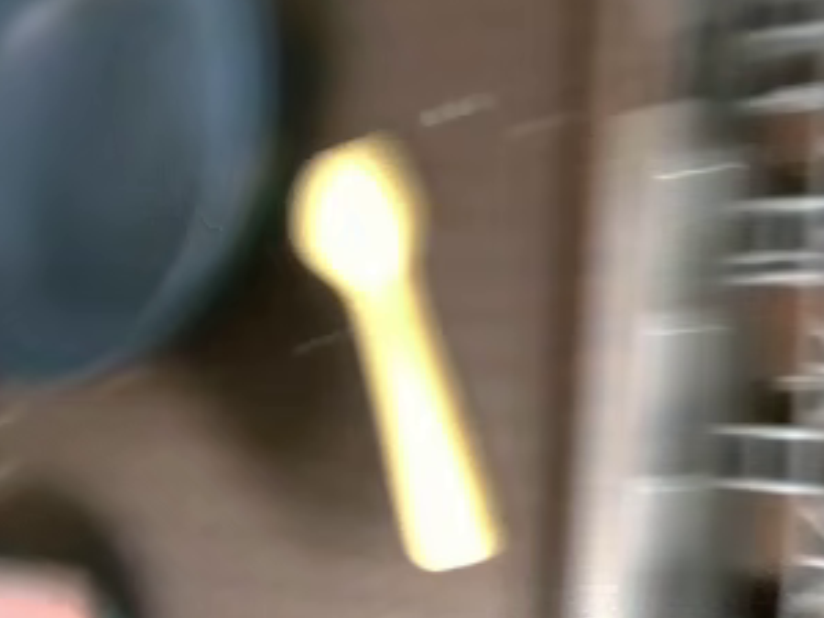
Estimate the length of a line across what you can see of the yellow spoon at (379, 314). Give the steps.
Actual span: about 15.7 cm
Opposite edges: (341, 149), (438, 569)
Span in the image = sqrt((438 - 341)^2 + (569 - 149)^2) = 431 px
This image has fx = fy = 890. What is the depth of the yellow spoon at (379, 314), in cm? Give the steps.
Distance from the camera = focal length * actual span / span in the image = 890 * 15.7 / 431 = 32.4 cm
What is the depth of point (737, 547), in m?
0.272
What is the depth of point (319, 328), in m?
0.338
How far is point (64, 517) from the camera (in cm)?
39.2
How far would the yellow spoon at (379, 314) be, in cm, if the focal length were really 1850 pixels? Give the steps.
Distance from the camera = focal length * actual span / span in the image = 1850 * 15.7 / 431 = 67.4 cm
